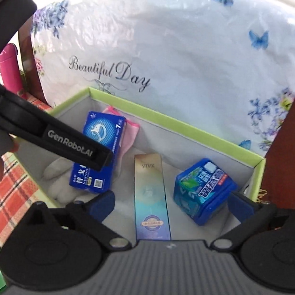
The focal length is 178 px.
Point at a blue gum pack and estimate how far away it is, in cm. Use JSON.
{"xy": [200, 187], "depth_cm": 18.4}
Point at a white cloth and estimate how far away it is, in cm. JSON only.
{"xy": [58, 180], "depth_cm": 21.5}
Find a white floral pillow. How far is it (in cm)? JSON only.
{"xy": [182, 65], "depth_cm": 16.6}
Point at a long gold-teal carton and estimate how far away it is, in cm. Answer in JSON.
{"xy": [151, 197], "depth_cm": 20.4}
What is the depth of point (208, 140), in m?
0.20
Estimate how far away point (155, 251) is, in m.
0.05
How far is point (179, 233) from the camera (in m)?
0.20
